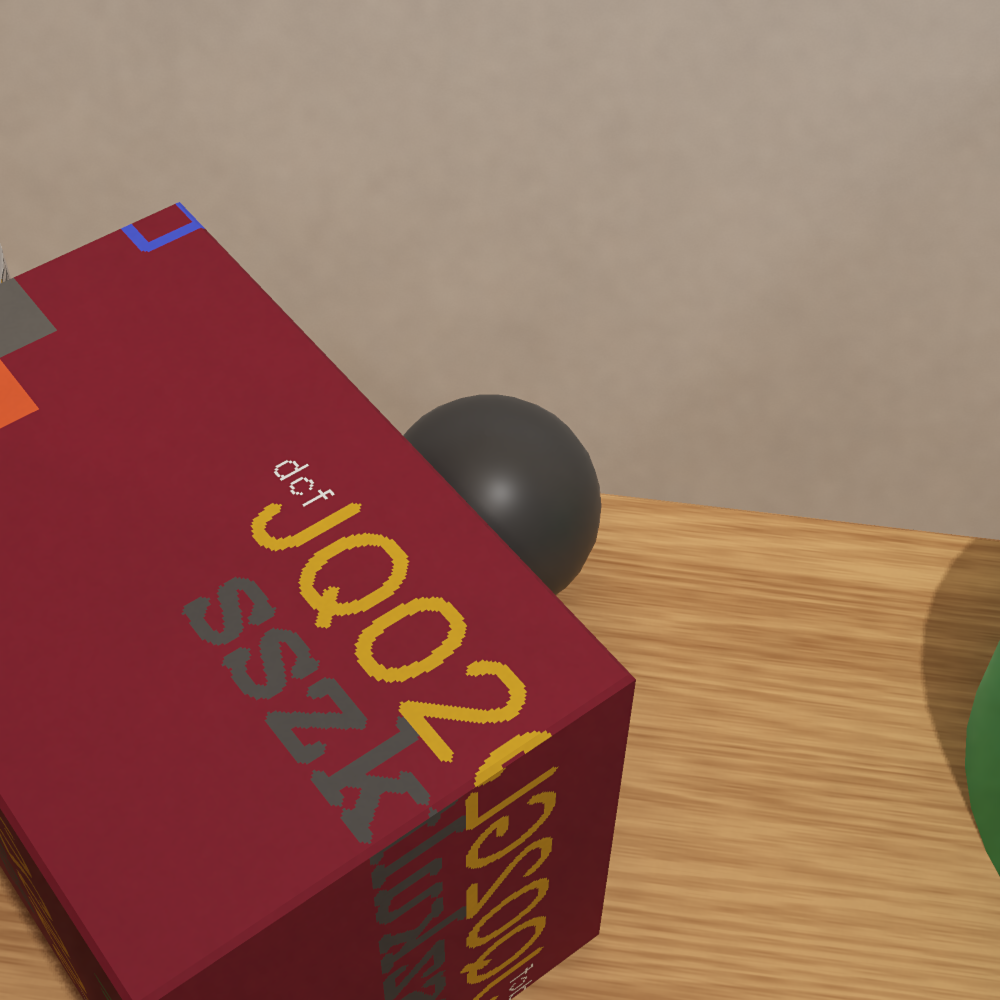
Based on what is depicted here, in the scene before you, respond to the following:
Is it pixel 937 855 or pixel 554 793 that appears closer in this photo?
pixel 554 793

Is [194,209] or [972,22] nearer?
[972,22]

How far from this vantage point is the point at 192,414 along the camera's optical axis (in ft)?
0.748

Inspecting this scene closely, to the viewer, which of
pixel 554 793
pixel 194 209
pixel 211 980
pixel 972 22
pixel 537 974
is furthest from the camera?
pixel 194 209

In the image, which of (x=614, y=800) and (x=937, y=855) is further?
(x=937, y=855)

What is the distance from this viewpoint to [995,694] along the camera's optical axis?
0.267 metres

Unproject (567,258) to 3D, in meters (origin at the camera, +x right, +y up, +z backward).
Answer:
(0.031, 0.109, -0.740)

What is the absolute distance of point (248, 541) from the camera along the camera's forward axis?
8.44 inches

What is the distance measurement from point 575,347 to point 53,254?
255mm

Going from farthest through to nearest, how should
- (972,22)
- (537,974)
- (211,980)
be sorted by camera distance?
(972,22) → (537,974) → (211,980)

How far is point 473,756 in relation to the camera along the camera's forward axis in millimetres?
195

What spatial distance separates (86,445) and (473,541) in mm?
56

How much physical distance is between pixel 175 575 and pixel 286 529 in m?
0.016

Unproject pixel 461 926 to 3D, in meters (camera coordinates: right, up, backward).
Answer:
(-0.005, -0.057, -0.220)

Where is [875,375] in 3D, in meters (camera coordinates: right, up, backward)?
(0.177, 0.059, -0.770)

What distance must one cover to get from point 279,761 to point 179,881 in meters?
0.018

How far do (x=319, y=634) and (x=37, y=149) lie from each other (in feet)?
1.924

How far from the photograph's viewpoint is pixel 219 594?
8.22 inches

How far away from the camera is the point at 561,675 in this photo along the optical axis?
202 mm

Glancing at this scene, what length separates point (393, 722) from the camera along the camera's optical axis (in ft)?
0.648

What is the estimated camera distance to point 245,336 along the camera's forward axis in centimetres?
23.8

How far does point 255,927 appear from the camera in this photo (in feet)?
0.594

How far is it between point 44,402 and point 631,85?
1.557 ft
